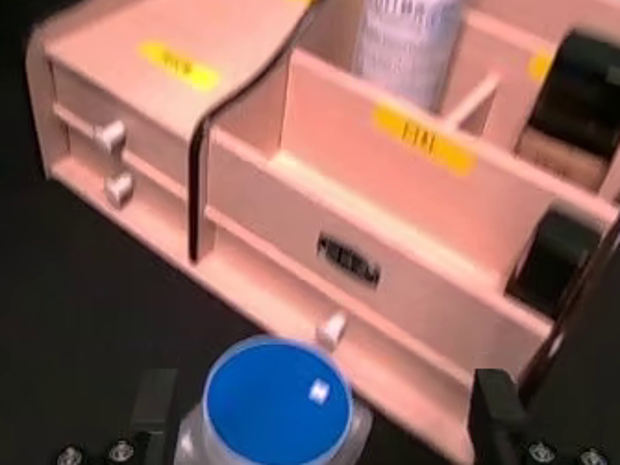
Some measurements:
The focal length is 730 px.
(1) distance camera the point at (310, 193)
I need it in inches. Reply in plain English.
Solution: About 11.5 inches from the camera.
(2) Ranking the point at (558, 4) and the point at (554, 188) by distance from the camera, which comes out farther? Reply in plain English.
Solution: The point at (558, 4) is the farther one.
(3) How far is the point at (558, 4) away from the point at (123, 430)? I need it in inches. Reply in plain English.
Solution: Roughly 11.3 inches in a straight line.
